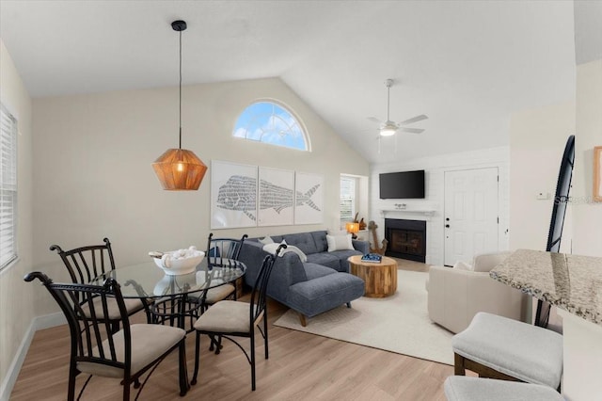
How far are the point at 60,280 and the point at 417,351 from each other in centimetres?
383

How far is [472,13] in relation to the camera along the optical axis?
3.02 metres

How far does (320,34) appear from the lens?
3559 millimetres

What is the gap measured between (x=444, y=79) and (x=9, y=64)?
478 centimetres

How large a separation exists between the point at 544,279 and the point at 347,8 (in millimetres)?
3249

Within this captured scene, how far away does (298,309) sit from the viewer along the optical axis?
3.00 metres

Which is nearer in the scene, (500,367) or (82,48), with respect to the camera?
(500,367)

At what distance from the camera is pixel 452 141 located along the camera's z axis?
17.8 feet

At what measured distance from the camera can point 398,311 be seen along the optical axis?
11.3ft

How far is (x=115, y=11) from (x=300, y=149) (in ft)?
13.3

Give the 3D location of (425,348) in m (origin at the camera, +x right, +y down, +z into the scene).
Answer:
(1.16, 1.38, 2.59)

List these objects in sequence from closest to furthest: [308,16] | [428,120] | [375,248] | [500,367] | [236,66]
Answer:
[500,367] < [308,16] < [236,66] < [428,120] < [375,248]

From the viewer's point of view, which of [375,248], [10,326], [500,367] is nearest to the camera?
[500,367]

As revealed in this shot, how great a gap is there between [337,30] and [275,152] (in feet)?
7.53

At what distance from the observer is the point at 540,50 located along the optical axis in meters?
3.22

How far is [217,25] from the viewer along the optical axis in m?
2.46

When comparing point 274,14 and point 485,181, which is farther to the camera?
point 485,181

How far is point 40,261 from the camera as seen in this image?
2.98 m

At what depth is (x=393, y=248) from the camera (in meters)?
6.84

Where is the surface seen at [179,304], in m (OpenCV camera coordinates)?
(-1.14, 0.98, 2.62)

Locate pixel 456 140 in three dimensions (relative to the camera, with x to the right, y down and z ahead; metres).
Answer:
(3.00, -1.15, 5.37)

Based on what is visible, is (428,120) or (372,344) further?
(428,120)

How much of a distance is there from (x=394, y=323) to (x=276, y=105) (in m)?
4.20
